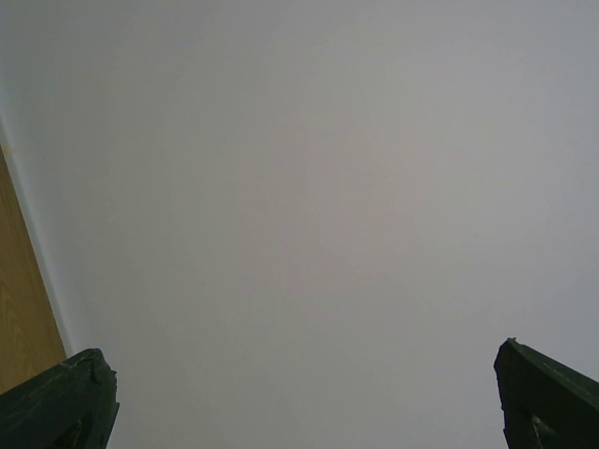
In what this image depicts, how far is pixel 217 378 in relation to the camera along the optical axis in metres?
0.535

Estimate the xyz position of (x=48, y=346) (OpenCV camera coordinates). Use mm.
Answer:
(-298, 144, 477)

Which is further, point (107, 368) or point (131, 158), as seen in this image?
point (131, 158)

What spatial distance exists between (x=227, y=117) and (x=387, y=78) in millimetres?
196

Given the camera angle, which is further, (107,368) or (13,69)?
(13,69)

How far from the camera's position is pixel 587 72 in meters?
0.450

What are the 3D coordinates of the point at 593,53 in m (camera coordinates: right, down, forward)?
(0.328, -0.191, 0.447)

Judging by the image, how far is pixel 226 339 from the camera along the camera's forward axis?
1.733ft

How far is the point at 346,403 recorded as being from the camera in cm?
53.6

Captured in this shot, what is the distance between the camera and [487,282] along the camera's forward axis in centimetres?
49.5

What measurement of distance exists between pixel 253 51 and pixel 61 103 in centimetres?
24.4

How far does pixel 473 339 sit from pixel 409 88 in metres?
0.323

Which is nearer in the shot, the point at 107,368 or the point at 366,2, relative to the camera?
the point at 107,368

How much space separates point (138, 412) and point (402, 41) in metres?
0.580

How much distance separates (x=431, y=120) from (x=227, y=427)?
0.477 metres

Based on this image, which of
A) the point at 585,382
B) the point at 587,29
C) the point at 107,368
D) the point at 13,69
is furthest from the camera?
the point at 13,69

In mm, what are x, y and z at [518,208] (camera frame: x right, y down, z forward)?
(261, -19, 477)

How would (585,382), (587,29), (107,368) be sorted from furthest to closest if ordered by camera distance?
(587,29) → (107,368) → (585,382)

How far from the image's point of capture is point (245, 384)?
1.757ft

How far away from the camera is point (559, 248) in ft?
1.576

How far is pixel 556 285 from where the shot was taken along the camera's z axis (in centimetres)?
48.8

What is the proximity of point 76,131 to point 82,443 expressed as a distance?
502 millimetres

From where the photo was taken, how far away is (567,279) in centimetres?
48.6
